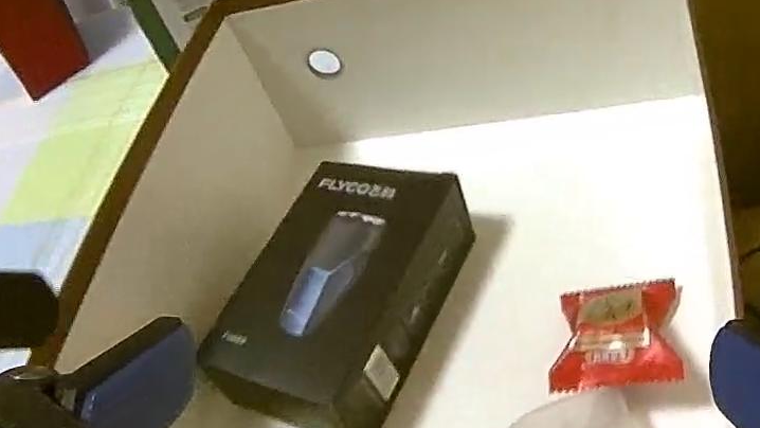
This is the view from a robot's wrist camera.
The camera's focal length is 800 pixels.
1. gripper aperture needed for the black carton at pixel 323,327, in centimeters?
Probably around 8.7 cm.
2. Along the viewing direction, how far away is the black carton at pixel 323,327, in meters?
The camera is 0.327 m from the black carton at pixel 323,327.
